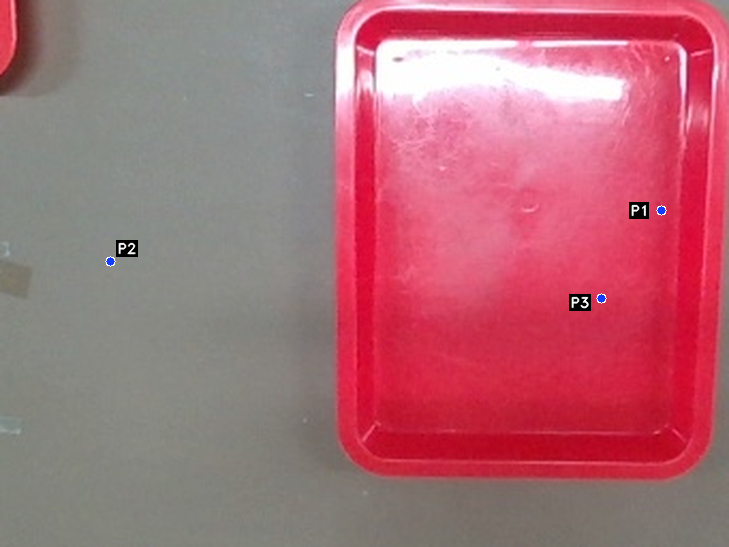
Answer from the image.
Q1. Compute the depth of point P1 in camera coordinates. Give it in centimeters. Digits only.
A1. 56.9

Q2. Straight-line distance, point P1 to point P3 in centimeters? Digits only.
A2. 7.6

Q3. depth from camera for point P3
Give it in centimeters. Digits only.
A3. 58.3

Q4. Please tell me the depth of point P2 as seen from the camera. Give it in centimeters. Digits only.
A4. 62.3

